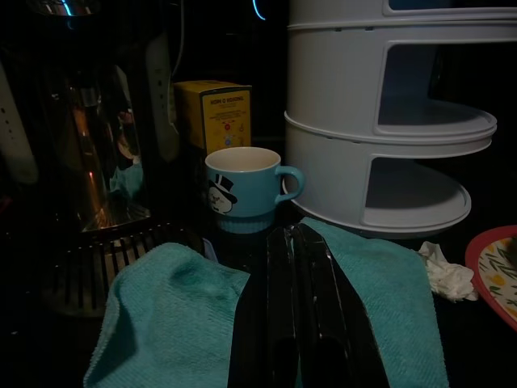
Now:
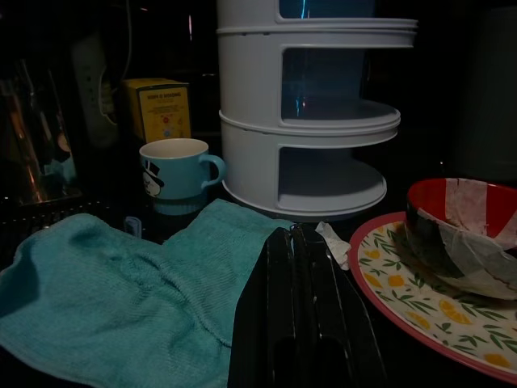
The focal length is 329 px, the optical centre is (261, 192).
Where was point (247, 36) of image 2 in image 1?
[343, 32]
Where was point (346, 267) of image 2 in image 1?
[473, 298]
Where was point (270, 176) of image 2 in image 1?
[357, 190]
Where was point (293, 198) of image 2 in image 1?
[376, 213]
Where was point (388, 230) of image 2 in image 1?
[499, 249]
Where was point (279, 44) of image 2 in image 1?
[385, 40]
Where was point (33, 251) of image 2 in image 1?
[123, 292]
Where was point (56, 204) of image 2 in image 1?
[124, 229]
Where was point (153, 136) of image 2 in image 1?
[213, 145]
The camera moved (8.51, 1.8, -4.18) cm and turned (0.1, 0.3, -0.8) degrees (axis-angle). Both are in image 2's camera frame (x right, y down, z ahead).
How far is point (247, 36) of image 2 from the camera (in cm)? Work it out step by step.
Same point in image 1: (343, 32)
Lens distortion: small
Without the rotation = (343, 32) rotated by (-0.1, -0.3, 0.8) degrees = (343, 34)
Parallax in x = 343 - 247 = 96 px
Pixels from centre = 343 - 261 = 82 px
Depth = (focal length * move right - pixels from centre * move ahead) / parallax = (329 * 8.51 - 82 * (-4.18)) / 96 = (2799.79 - (-342.76)) / 96 = 3142.55 / 96 = 32.7 cm
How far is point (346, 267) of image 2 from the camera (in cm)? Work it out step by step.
Same point in image 1: (473, 298)
Lens distortion: small
Without the rotation = (473, 298) rotated by (-0.1, -0.3, 0.8) degrees = (469, 301)
Parallax in x = 469 - 346 = 123 px
Pixels from centre = 469 - 261 = 208 px
Depth = (focal length * move right - pixels from centre * move ahead) / parallax = (329 * 8.51 - 208 * (-4.18)) / 123 = (2799.79 - (-869.44)) / 123 = 3669.23 / 123 = 29.8 cm
